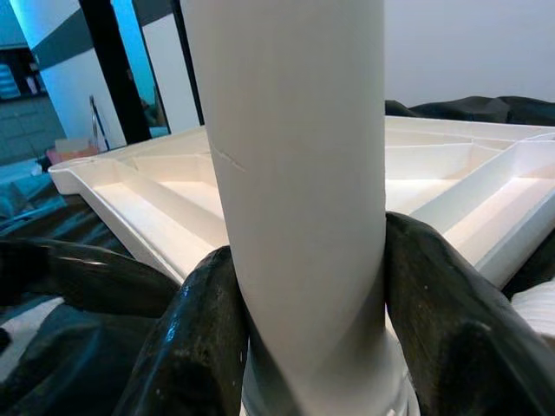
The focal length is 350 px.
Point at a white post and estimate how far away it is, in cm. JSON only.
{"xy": [290, 69], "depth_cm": 5.9}
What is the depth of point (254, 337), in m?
0.08
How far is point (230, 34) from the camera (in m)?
0.06
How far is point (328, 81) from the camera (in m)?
0.06
